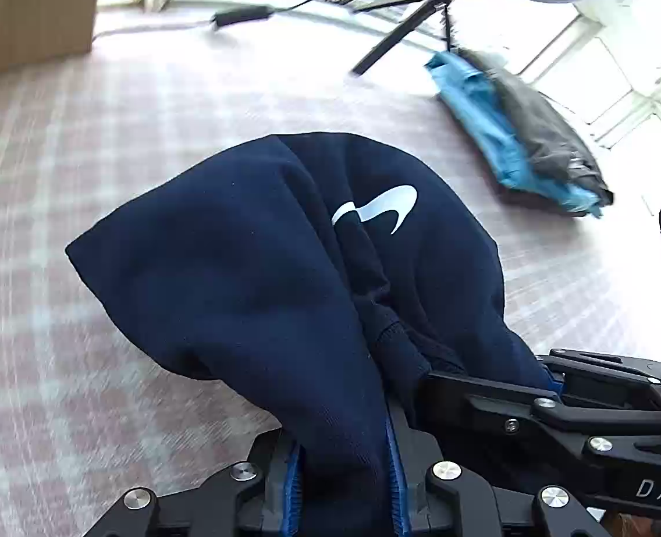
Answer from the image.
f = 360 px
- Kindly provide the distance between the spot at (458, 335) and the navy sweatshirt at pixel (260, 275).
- 8.8 centimetres
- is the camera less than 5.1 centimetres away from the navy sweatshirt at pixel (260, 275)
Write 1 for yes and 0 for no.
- 0
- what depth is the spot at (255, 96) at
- 33.4 centimetres
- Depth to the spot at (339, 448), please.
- 8.2 centimetres
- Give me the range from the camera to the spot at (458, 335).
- 14.1 centimetres
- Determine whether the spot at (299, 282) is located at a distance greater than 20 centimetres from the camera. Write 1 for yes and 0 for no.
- 0
